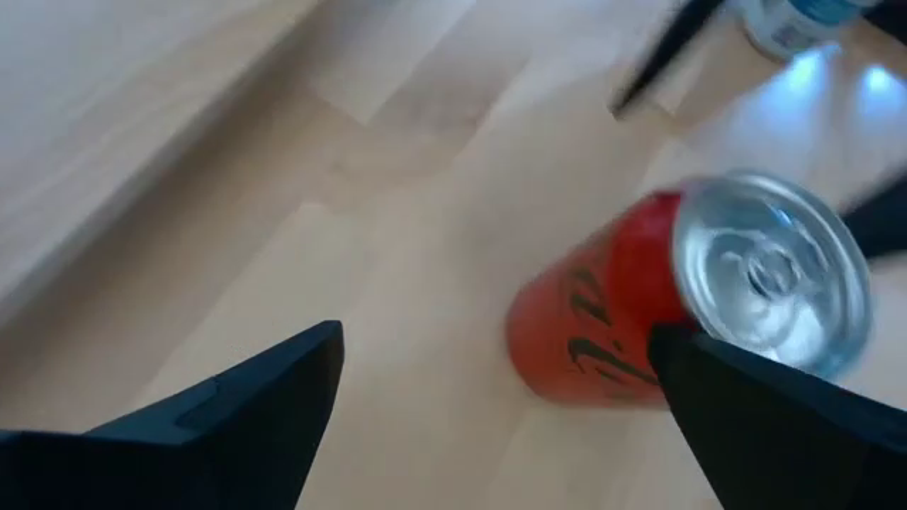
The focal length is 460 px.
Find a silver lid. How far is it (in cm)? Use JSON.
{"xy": [770, 262], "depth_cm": 11.1}
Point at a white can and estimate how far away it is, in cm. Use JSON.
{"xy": [788, 23], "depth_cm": 29.3}
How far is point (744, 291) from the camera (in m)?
0.108
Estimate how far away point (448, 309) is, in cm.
21.3
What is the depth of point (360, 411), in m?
0.192
